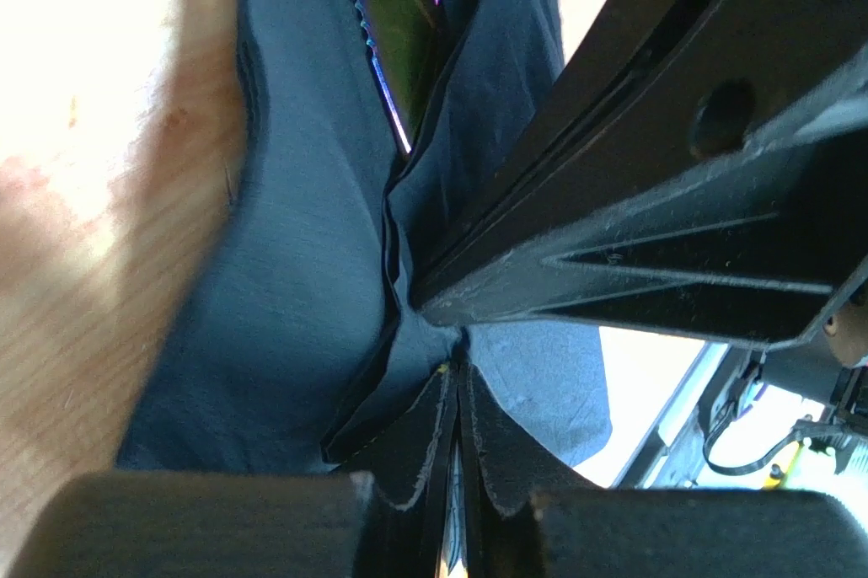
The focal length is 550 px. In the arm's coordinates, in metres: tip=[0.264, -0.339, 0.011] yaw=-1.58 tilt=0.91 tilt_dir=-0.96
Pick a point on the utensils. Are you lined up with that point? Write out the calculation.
Utensils: pixel (409, 45)
Spot straight below the gripper: (455, 378)
Error right in the picture ≈ -0.015 m
Error up in the picture ≈ 0.081 m
Picture right, in the arm's axes = (cos(yaw), sin(yaw)) = (cos(-1.58), sin(-1.58)) = (-0.009, -1.000)
Picture up, in the arm's axes = (-sin(yaw), cos(yaw)) = (1.000, -0.009)
Move = error right × picture right + error up × picture up = -0.015 × (-0.009, -1.000) + 0.081 × (1.000, -0.009) = (0.081, 0.014) m
Goal = tip + move = (0.264, -0.339) + (0.081, 0.014) = (0.345, -0.325) m
Distance to move = √(0.081² + 0.014²) = 0.082 m
Lined up (within 0.02 m)? 0.082 ≥ 0.02, so no
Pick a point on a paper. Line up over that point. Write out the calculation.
Paper: pixel (291, 278)
Spot straight below the gripper: (455, 378)
Error right in the picture ≈ -0.046 m
Error up in the picture ≈ 0.041 m
Picture right, in the arm's axes = (cos(yaw), sin(yaw)) = (cos(-1.58), sin(-1.58)) = (-0.009, -1.000)
Picture up, in the arm's axes = (-sin(yaw), cos(yaw)) = (1.000, -0.009)
Move = error right × picture right + error up × picture up = -0.046 × (-0.009, -1.000) + 0.041 × (1.000, -0.009) = (0.041, 0.046) m
Goal = tip + move = (0.264, -0.339) + (0.041, 0.046) = (0.305, -0.293) m
Distance to move = √(0.041² + 0.046²) = 0.062 m
Lined up before the move (within 0.02 m)? 0.062 ≥ 0.02, so no
